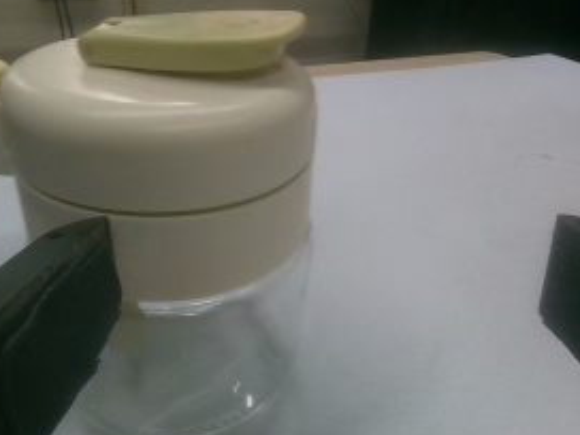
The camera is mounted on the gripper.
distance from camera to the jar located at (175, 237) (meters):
0.11
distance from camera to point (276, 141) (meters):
0.11
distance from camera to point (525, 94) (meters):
0.50
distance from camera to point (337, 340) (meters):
0.20
